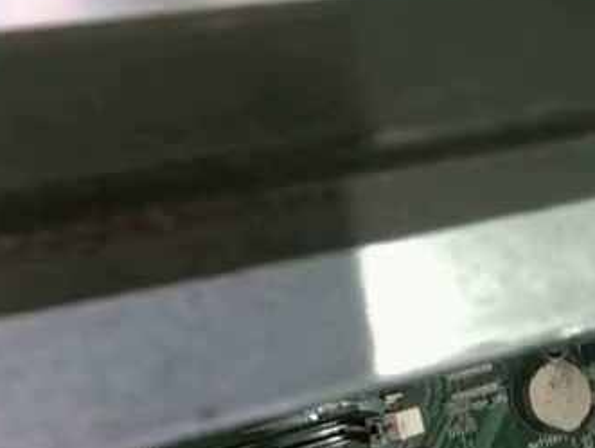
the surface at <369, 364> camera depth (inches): 4.8
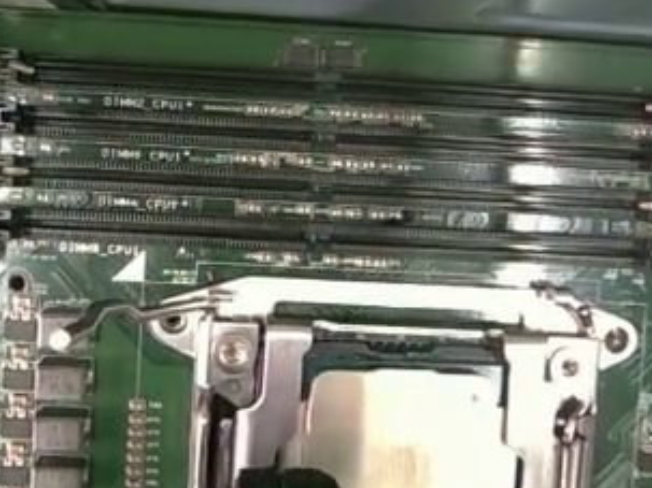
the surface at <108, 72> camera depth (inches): 6.6
